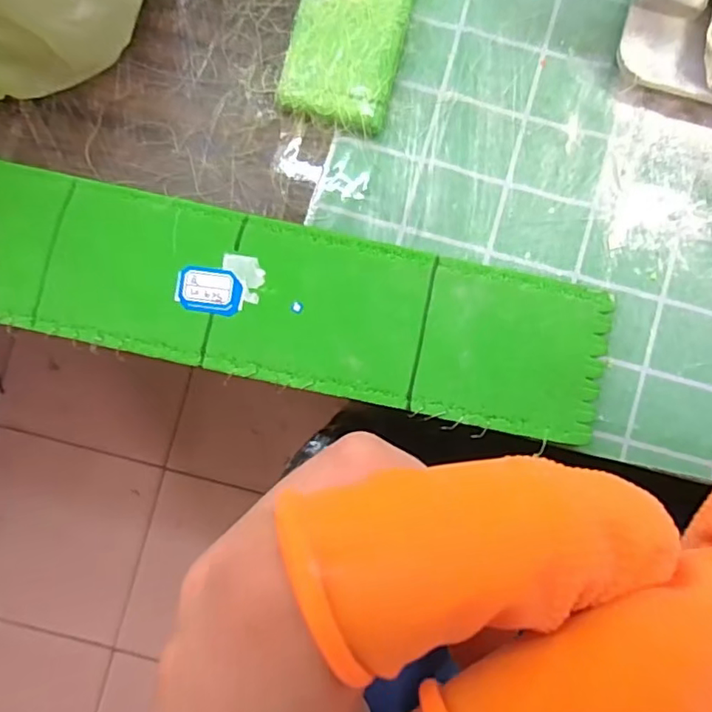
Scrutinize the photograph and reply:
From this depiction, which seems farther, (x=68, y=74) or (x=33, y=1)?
(x=68, y=74)

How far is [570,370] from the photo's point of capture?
27.5 centimetres

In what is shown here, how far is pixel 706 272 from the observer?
0.282 m

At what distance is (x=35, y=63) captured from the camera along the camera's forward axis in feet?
0.959

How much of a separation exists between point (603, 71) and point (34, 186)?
304mm

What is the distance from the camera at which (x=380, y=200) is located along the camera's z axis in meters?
0.300

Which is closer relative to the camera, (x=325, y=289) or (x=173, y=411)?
(x=325, y=289)

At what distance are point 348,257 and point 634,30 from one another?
0.186 metres

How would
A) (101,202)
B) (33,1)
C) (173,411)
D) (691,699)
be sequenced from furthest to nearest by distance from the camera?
(173,411), (101,202), (33,1), (691,699)

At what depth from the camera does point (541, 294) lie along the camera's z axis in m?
0.277

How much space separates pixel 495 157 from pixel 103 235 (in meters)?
0.208

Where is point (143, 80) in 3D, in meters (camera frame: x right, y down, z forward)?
(-0.113, -0.151, 0.318)

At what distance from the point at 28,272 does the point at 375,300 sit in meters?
0.178

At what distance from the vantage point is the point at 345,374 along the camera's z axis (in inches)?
11.27

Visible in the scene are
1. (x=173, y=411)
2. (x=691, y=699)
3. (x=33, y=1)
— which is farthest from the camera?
(x=173, y=411)

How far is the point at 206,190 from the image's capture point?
0.311 meters

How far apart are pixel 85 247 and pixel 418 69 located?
7.81 inches

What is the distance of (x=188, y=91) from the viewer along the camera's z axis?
1.030 feet

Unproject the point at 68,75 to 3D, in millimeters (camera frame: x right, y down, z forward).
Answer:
(-148, -147, 309)

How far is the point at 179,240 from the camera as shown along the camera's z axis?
297 millimetres

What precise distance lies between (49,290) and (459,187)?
0.716 ft

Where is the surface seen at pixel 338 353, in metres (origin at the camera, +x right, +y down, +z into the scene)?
(-0.007, -0.002, 0.287)

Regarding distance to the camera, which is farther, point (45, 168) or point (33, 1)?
point (45, 168)
